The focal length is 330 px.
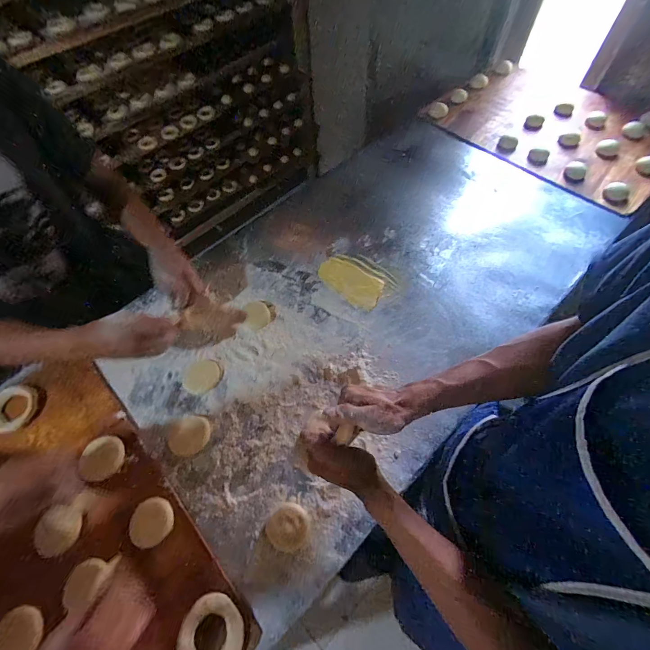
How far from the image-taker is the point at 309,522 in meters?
0.48

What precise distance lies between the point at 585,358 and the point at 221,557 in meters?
0.55

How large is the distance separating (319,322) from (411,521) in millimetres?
366

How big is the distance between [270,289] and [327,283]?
12.1cm

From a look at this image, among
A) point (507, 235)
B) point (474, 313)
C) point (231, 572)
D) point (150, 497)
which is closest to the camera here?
point (231, 572)

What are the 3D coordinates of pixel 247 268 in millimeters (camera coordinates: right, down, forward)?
(-171, -125, 727)

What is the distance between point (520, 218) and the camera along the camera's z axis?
77.9 centimetres

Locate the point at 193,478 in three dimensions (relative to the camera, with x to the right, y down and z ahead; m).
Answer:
(-0.210, 0.244, 0.526)

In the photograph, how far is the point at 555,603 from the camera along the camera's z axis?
327mm

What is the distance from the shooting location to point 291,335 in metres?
0.64

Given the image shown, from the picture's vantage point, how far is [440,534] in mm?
394

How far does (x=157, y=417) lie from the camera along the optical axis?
0.58 m

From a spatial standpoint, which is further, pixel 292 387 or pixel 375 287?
pixel 375 287

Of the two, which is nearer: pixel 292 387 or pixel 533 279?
pixel 292 387

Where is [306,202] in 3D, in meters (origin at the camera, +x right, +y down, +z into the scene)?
(-0.043, -0.281, 0.760)

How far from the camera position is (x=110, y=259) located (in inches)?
26.28

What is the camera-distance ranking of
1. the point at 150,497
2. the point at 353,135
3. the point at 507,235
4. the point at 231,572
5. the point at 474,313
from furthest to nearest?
the point at 353,135
the point at 507,235
the point at 474,313
the point at 150,497
the point at 231,572

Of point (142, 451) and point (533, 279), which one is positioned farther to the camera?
point (533, 279)

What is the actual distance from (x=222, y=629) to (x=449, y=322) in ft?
1.90

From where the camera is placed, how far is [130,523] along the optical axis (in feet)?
1.60

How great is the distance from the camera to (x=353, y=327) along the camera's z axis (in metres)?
0.64

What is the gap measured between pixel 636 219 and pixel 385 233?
57.1cm

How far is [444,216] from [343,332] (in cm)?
38.6
